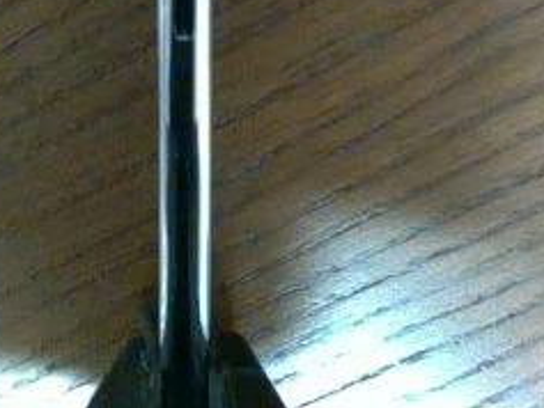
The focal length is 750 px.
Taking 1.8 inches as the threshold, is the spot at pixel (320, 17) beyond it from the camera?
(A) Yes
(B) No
A
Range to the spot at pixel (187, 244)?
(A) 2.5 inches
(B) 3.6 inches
B
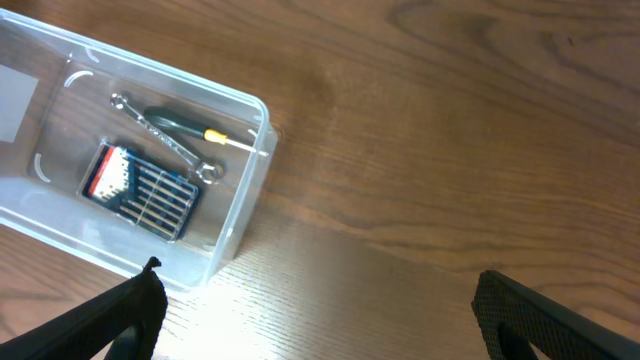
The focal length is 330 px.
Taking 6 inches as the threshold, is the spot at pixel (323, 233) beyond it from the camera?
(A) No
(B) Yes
B
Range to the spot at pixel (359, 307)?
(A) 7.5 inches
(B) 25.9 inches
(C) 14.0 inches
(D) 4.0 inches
C
